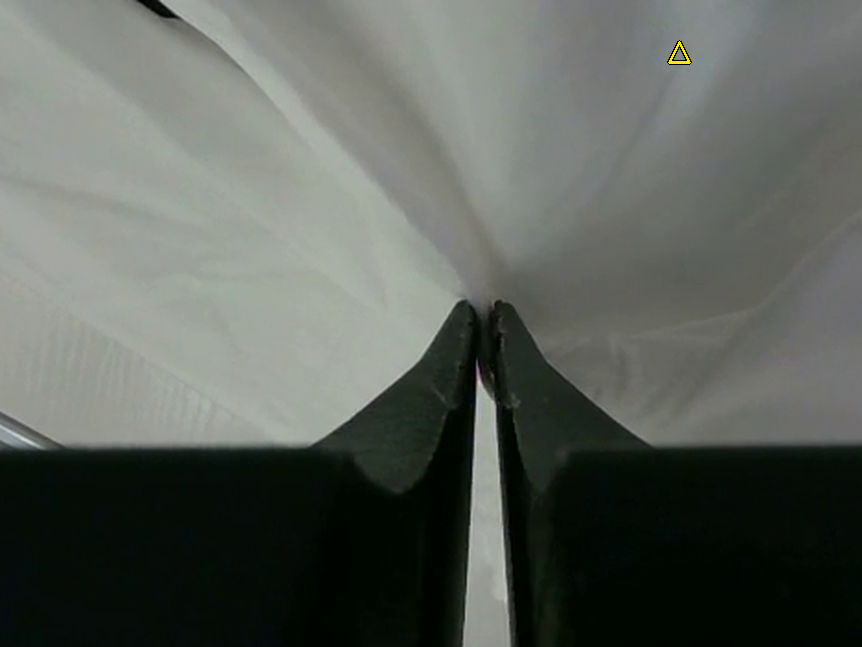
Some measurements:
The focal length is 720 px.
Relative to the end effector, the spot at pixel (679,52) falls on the right.
